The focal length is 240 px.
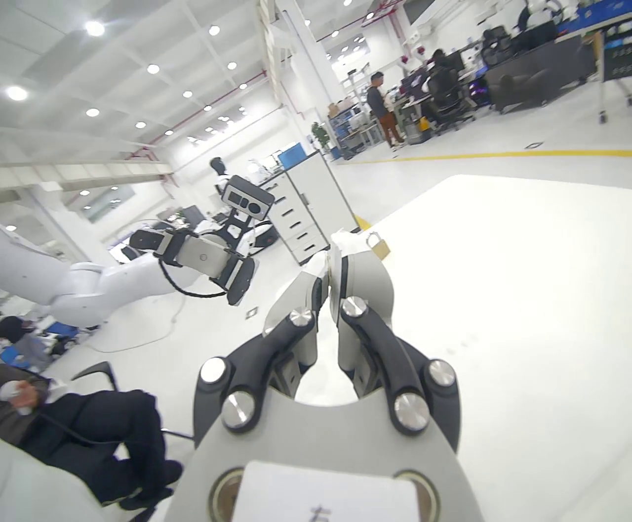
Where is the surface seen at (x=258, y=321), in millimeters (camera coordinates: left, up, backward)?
(564, -649, -2117)

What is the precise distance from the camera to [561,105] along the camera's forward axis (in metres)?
2.530

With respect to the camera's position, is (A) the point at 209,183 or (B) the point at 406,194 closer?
(B) the point at 406,194

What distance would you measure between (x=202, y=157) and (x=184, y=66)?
1941 millimetres

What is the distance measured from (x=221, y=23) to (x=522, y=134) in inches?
193.84

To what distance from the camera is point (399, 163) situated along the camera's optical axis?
3.771 m

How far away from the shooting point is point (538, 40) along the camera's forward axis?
2.723 metres

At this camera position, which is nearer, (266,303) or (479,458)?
(479,458)

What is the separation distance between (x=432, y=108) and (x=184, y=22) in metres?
4.238

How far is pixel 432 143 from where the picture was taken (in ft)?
12.930

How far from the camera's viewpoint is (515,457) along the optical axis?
165 mm

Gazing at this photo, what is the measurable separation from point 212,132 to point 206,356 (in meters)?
5.593

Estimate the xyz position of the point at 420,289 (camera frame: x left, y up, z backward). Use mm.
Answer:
(-155, -63, -369)

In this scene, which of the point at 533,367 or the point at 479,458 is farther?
the point at 533,367

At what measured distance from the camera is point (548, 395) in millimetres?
185

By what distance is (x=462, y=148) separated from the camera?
3.005m

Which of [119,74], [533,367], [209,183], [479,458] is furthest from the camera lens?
[209,183]

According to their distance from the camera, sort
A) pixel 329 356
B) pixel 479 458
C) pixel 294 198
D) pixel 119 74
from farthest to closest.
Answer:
1. pixel 119 74
2. pixel 294 198
3. pixel 329 356
4. pixel 479 458

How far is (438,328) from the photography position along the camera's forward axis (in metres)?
0.296

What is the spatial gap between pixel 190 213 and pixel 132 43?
2.974 m

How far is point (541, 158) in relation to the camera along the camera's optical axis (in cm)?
183.3

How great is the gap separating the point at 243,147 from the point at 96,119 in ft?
9.651

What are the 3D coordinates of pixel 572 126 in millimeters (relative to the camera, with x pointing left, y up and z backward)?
(-2294, 1123, -1980)
